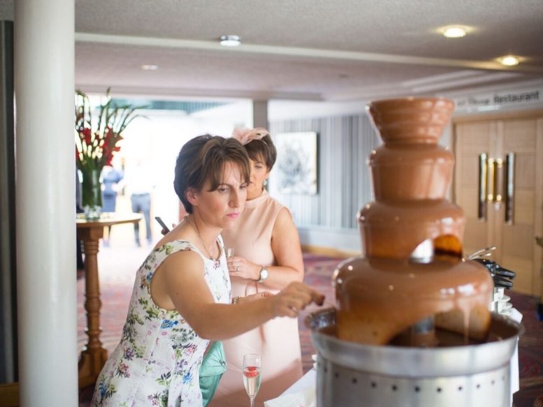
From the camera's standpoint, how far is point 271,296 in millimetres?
1245

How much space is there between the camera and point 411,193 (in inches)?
41.6

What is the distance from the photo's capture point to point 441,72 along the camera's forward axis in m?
8.41

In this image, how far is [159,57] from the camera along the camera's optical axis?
682cm

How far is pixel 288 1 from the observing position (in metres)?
3.95

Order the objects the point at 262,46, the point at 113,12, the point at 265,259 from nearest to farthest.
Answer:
the point at 265,259
the point at 113,12
the point at 262,46

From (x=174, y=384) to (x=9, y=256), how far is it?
3.08 m

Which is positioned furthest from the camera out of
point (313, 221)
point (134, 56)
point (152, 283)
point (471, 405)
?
point (313, 221)

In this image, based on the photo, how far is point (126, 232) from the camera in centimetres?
1562

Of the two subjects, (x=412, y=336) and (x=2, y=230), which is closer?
(x=412, y=336)

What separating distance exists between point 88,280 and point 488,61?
4460 millimetres

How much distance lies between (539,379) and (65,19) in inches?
181

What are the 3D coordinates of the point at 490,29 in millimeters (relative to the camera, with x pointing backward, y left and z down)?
(-4813, -1710, -1356)

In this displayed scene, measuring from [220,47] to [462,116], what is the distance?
16.7 ft

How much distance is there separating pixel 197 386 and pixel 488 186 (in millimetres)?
7857

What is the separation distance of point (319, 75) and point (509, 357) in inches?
306

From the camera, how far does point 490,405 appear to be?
1010mm

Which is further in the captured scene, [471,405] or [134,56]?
[134,56]

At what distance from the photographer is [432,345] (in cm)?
103

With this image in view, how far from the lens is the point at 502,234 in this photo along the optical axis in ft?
28.6

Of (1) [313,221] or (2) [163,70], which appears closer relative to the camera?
(2) [163,70]

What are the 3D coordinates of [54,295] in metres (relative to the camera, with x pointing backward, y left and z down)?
(-2.32, 0.81, 0.35)

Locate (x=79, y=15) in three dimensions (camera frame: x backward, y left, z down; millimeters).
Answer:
(-4305, 1343, -1319)
